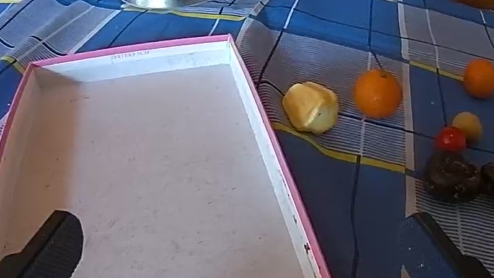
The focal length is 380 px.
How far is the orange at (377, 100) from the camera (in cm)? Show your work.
Actual size ≈ 3.9 cm
Edges: (377, 69), (377, 118)
Size in pixels = 118 − 69 = 49 px
Depth = focal length × actual size ÷ size in pixels = 380 × 3.9 ÷ 49 = 30.2 cm
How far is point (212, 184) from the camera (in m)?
0.245
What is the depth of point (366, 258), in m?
0.197
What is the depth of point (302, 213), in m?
0.196
